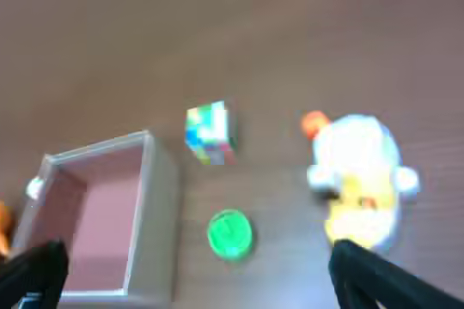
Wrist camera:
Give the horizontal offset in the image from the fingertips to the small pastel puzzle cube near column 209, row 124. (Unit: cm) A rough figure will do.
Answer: right 2
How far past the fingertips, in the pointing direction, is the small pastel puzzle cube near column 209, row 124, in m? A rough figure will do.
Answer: 0.30
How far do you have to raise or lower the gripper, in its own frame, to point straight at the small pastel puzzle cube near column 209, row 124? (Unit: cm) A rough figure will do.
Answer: down 5
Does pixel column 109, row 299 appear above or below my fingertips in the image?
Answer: below
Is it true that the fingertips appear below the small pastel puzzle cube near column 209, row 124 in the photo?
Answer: yes
